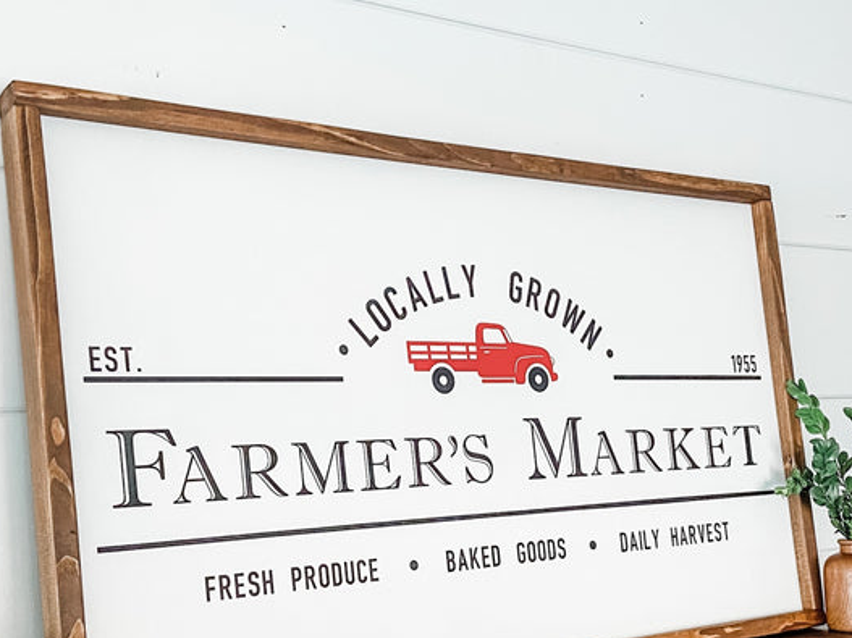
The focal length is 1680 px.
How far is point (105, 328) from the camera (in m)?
1.454
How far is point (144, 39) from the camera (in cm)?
154.8
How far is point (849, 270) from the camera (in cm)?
204.7
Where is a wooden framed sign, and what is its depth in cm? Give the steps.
Pixel: (390, 412)
Endpoints: (28, 354), (797, 457)
Size in the image = sqrt((797 - 28)^2 + (457 - 354)^2) = 776 px
Real size ≈ 73.2 cm
Depth = focal length * real size / size in the image = 1680 * 73.2 / 776 = 158.5 cm
